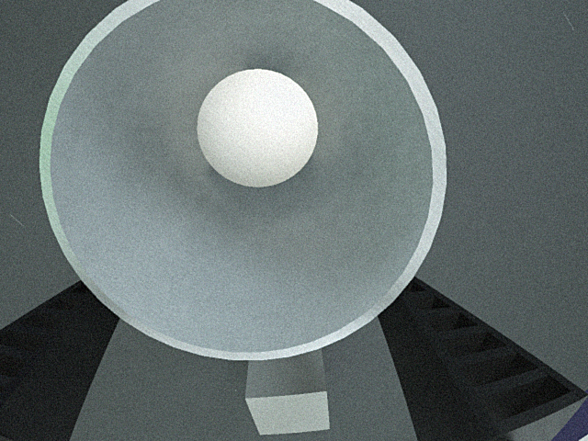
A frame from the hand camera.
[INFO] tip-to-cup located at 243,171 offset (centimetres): 0.2 to the left / 3.8 up / 2.8 forward
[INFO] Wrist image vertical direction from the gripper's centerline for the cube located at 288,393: down
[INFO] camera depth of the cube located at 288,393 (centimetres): 15.6
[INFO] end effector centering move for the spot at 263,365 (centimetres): 0.6 to the right / 7.1 down
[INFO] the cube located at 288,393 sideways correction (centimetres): 2.0 to the right
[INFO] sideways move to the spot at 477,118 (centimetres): 11.2 to the right
